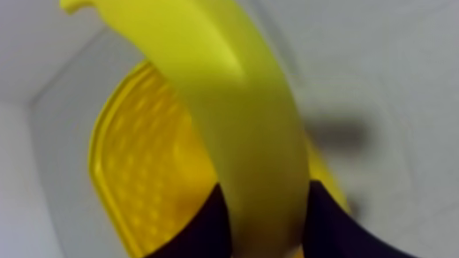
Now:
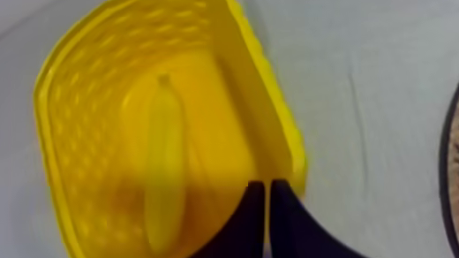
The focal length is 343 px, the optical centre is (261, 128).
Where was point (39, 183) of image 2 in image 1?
hidden
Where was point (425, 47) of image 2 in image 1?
[458, 35]
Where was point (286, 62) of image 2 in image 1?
[321, 77]
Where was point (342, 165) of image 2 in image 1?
[391, 174]
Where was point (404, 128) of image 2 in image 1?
[447, 128]
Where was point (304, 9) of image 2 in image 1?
[330, 15]
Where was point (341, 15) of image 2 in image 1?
[367, 15]
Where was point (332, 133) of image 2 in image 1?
[377, 144]
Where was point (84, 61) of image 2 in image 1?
[126, 128]
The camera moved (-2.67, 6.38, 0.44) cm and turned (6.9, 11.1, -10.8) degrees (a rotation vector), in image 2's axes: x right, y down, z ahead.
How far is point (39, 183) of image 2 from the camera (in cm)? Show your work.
Same point in image 1: hidden, so can't triangulate
Depth by eye ≈ 35.0 cm
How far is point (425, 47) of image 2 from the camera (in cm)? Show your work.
Same point in image 1: (458, 35)
Lens distortion: too large to triangulate
Depth by eye ≈ 32.5 cm
